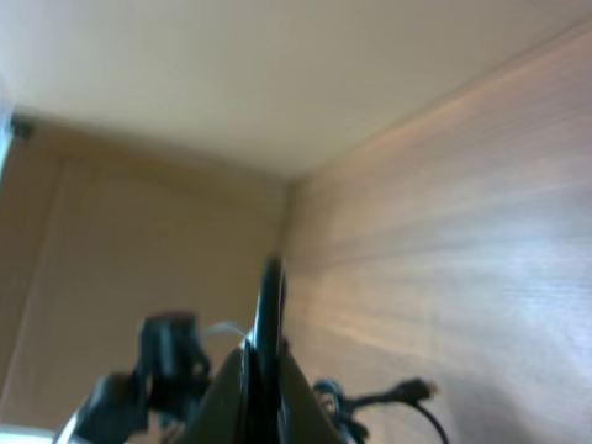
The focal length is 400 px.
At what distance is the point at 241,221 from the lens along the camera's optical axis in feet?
3.672

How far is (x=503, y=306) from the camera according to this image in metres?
0.443

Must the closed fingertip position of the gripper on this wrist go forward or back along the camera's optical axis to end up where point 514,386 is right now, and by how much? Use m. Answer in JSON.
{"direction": "forward", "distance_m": 0.316}

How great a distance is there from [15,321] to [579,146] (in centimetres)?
110.2

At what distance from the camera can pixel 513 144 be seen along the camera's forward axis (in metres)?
0.484

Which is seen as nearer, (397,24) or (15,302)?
(397,24)

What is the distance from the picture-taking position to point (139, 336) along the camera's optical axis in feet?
1.476

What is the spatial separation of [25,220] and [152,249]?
1.034 ft

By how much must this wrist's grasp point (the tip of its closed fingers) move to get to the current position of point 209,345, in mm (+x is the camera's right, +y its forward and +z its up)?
(-222, 944, -292)

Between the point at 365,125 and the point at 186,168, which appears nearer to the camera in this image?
the point at 365,125

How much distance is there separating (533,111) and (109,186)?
92.8cm

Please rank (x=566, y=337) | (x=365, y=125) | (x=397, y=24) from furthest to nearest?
(x=365, y=125)
(x=397, y=24)
(x=566, y=337)

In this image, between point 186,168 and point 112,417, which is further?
point 186,168

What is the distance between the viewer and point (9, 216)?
919mm

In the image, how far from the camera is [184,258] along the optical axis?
1049 millimetres

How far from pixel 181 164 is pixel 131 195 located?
0.523ft

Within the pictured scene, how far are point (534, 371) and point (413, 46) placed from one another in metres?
0.392

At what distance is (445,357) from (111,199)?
863mm

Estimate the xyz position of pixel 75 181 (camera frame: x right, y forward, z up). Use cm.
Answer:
(-56.7, 98.2, 10.3)

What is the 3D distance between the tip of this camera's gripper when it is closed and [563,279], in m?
0.396

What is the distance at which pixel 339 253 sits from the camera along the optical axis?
803 mm

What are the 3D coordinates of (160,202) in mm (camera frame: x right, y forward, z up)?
(-363, 1047, 51)

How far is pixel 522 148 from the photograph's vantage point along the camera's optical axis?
0.472m

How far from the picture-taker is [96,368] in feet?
3.087

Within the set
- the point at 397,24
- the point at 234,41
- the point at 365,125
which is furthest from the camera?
the point at 365,125

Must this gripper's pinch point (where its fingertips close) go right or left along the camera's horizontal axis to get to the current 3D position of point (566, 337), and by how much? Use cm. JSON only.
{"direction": "right", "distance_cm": 25.0}

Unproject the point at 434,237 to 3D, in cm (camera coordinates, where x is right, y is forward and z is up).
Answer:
(19.0, 56.9, -2.1)
